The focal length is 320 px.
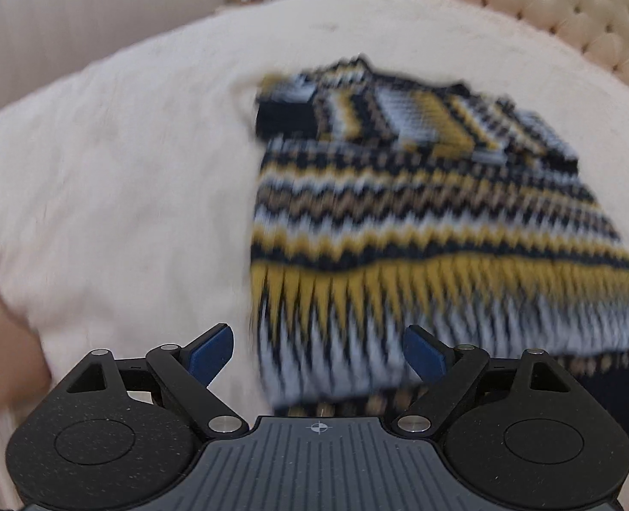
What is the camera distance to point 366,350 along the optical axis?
0.160 m

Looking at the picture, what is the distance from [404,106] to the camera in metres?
0.324

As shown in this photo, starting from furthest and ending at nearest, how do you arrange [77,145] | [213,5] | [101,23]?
[213,5]
[101,23]
[77,145]

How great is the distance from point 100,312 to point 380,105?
330 millimetres

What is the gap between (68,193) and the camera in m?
0.222

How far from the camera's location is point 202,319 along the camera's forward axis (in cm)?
17.1

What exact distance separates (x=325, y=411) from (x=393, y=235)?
0.125 m

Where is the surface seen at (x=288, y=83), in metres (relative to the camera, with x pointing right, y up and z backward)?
(-0.032, 0.210, -0.350)

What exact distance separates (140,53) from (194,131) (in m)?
0.326

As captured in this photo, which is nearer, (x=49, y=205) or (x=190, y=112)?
(x=49, y=205)

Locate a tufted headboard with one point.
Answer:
[580, 17]

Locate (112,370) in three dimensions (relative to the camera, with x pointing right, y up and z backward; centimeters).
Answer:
(-5.9, -3.3, -7.5)

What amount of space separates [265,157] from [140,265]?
0.451 feet

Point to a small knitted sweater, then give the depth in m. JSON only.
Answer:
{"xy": [430, 210], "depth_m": 0.231}

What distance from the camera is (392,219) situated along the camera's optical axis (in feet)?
0.735

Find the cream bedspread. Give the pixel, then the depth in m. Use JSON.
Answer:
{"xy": [121, 176], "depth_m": 0.240}

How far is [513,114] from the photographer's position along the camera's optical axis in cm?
35.3

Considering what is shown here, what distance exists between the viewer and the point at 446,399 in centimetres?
6.7

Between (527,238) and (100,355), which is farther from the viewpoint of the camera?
(527,238)

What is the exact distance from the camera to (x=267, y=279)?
18.7 cm
